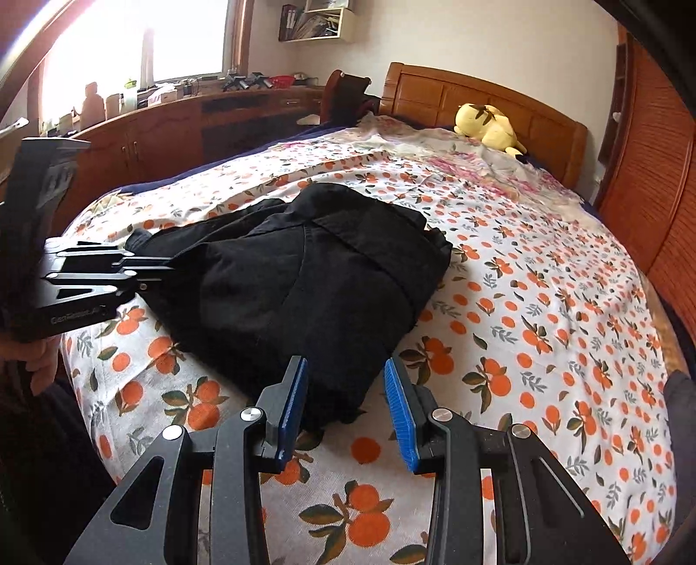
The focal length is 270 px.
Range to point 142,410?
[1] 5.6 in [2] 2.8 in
1

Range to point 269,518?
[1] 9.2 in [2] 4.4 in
2

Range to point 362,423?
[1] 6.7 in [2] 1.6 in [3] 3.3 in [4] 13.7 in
1

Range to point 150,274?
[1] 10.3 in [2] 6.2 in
2

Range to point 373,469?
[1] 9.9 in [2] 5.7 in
2

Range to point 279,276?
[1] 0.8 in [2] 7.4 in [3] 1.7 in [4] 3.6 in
2

